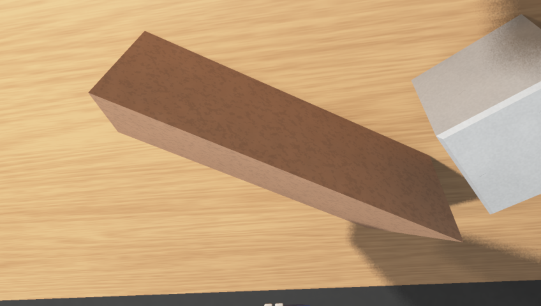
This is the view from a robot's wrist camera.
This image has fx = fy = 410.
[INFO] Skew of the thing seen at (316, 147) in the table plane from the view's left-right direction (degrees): 24
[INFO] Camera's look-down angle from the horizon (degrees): 53
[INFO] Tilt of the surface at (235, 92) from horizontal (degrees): 90
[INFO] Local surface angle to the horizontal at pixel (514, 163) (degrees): 0
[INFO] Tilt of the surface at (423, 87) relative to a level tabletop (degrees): 90
